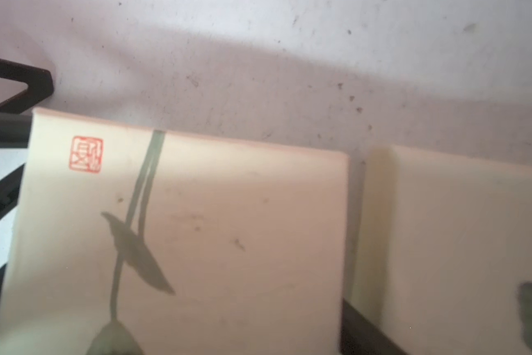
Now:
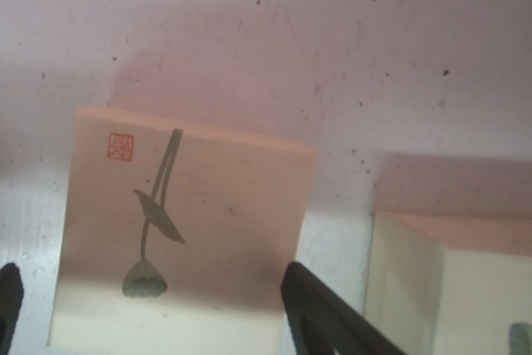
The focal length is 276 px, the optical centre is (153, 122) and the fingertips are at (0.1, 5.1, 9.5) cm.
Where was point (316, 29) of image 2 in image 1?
out of view
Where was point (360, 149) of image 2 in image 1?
[349, 83]
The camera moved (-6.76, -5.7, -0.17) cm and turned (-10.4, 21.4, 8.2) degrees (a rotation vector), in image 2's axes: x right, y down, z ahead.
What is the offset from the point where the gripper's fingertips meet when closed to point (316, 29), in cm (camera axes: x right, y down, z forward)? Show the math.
Same point in image 1: out of view, so can't triangulate
Depth ≈ 12.5 cm
Right of the camera ≈ 7.4 cm
Down from the camera ≈ -3.9 cm
Offset = (right, down, depth) - fingertips = (7.4, -3.9, 12.5) - (0.1, 5.1, 9.5) = (7.3, -9.0, 3.0) cm
If I closed now, would that point be between the fingertips? no
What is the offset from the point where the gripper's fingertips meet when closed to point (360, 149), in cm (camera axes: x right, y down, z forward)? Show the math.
Same point in image 1: (349, 83)
Lens distortion: small
With the camera's turn undone = (349, 83) rotated by (10.4, -21.4, -8.2) degrees = (217, 22)
Disparity in x = 217 - 360 = -143 px
Pixels from centre = 217 - 153 = 64 px
Depth = (focal length * move right - pixels from centre * move ahead) / disparity = (276 * (-6.76) - 64 * (-0.17)) / (-143) = (-1865.76 - (-10.88)) / (-143) = -1854.88 / (-143) = 13.0 cm
Right of the camera = (x - centre x) * depth / focal length = (360 - 153) * 13.0 / 276 = 9.8 cm
Down from the camera = (y - centre y) * depth / focal length = (149 - 122) * 13.0 / 276 = 1.3 cm
Offset = (right, down, depth) - fingertips = (9.8, 1.3, 13.0) - (0.1, 5.1, 9.5) = (9.7, -3.8, 3.5) cm
If I closed now, would that point be between the fingertips? no
